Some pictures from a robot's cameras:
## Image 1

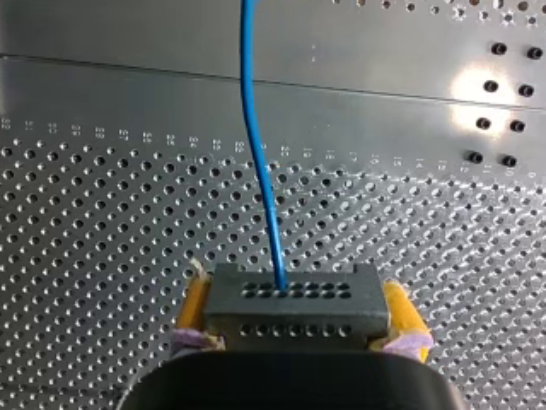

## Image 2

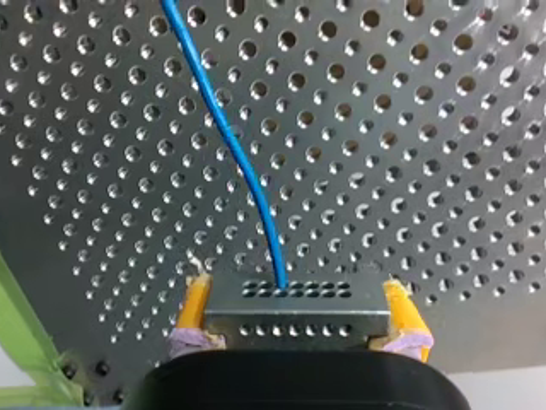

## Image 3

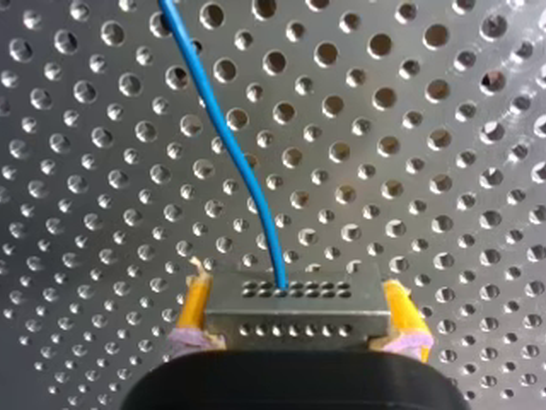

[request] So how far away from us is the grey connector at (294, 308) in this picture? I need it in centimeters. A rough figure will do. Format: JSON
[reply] {"value_cm": 12}
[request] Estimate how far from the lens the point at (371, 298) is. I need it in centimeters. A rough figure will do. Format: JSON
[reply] {"value_cm": 12}
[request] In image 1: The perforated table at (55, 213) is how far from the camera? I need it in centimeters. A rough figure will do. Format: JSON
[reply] {"value_cm": 47}
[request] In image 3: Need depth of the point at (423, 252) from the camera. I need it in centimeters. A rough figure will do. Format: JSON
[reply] {"value_cm": 23}
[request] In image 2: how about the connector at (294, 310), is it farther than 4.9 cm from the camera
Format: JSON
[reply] {"value": true}
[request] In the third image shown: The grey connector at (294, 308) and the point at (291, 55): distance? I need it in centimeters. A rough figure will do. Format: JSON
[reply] {"value_cm": 12}
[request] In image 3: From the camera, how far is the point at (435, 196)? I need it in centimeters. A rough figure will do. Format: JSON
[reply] {"value_cm": 22}
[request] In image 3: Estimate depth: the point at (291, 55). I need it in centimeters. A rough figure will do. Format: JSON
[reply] {"value_cm": 20}
